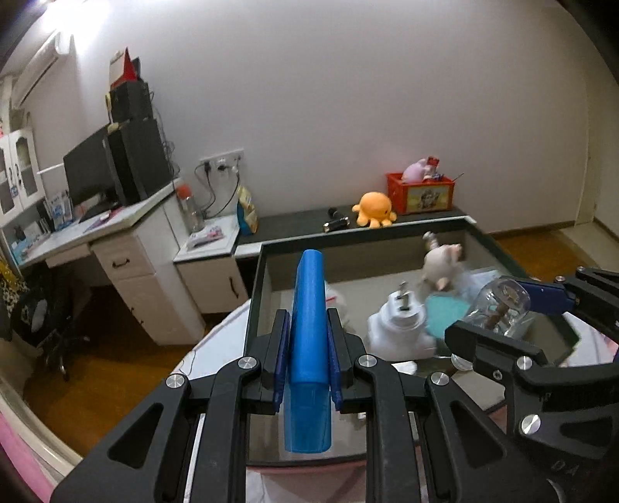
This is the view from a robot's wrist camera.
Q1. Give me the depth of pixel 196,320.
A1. 109.0 cm

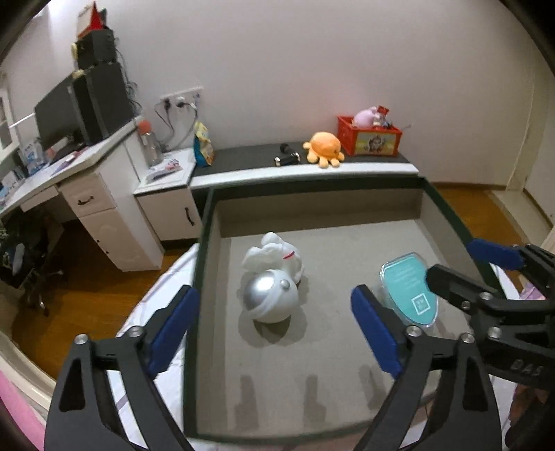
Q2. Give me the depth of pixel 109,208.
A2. 71.4 cm

